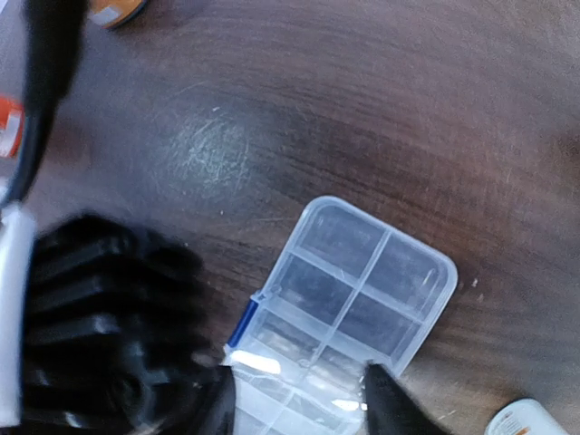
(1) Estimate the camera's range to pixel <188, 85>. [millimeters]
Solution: 154
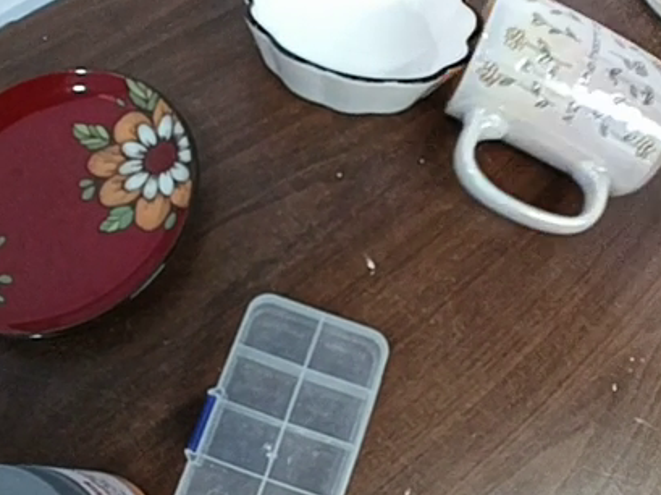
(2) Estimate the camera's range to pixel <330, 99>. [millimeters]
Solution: 293
